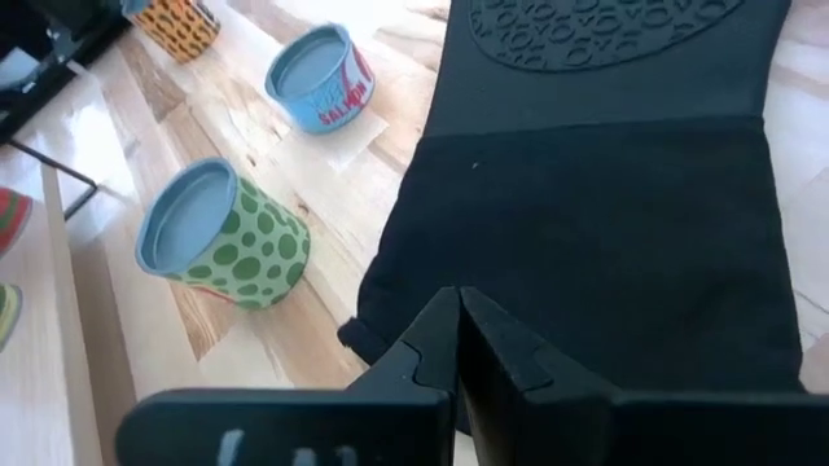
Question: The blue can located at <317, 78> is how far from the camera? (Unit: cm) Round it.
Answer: Roughly 27 cm from the viewpoint.

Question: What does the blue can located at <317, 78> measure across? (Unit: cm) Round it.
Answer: Approximately 6 cm.

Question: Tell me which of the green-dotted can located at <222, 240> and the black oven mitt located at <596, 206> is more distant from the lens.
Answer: The green-dotted can, it's more distant.

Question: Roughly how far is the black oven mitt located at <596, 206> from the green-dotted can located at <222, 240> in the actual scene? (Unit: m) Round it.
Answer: Estimated: 0.16 m.

